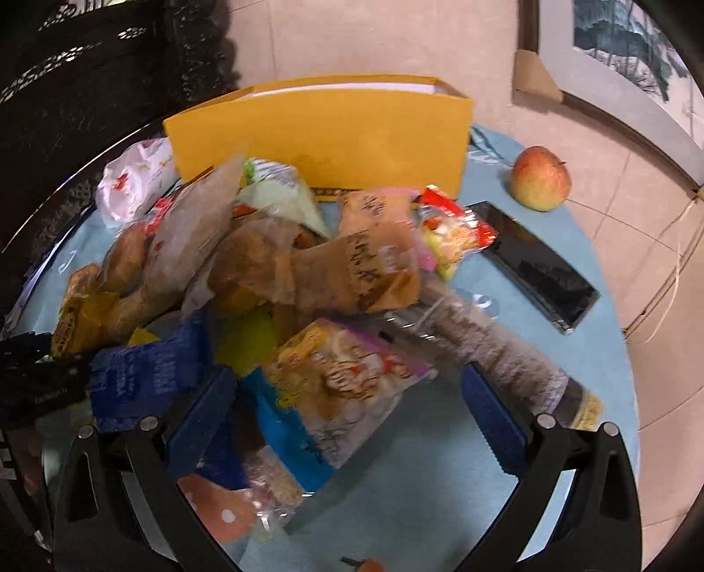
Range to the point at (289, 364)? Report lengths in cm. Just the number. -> 11.9
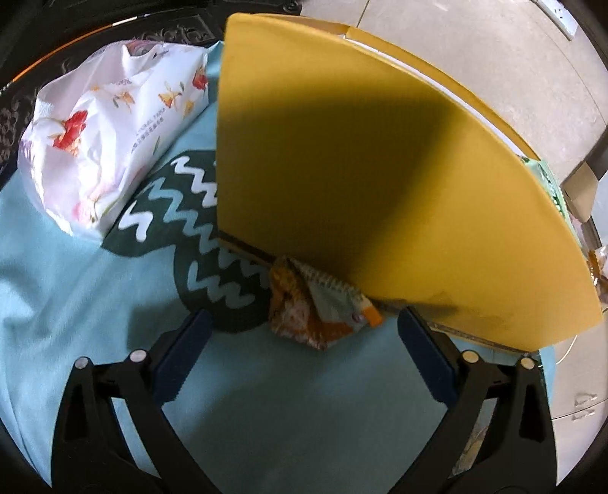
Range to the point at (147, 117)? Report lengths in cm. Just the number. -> 11.8
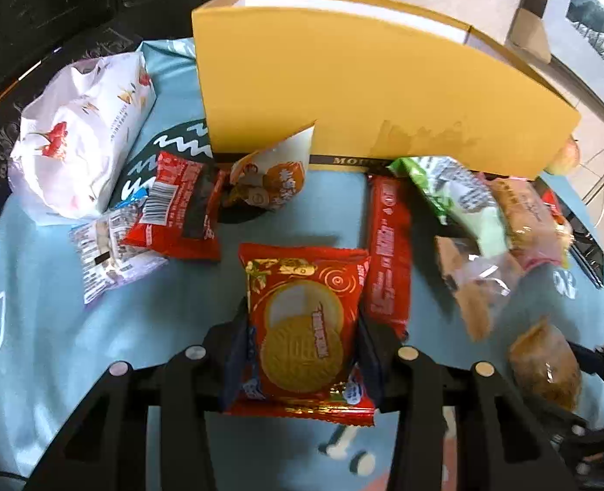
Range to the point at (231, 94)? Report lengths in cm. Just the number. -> 13.4
